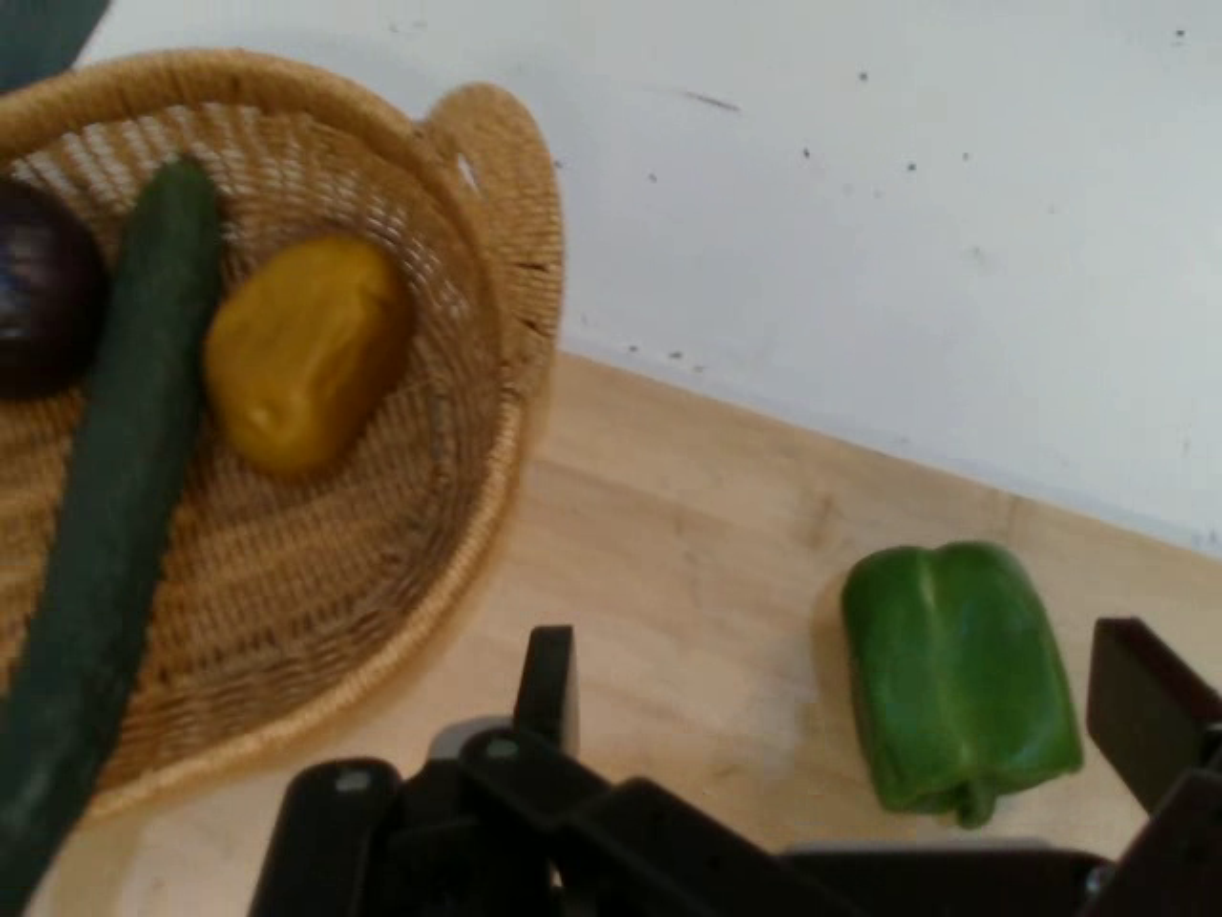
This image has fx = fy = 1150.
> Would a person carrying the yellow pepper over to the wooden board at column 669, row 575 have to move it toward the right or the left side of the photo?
Right
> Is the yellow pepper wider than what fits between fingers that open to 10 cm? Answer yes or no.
No
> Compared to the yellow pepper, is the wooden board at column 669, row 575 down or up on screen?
Down
